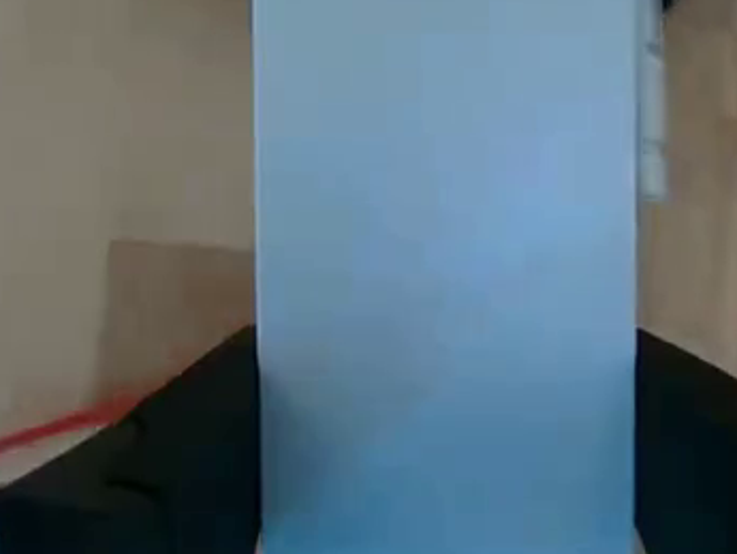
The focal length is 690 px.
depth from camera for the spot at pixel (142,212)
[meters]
0.129

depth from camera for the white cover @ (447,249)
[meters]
0.087

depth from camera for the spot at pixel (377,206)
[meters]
0.087

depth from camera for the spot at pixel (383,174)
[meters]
0.087

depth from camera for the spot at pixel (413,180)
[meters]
0.087

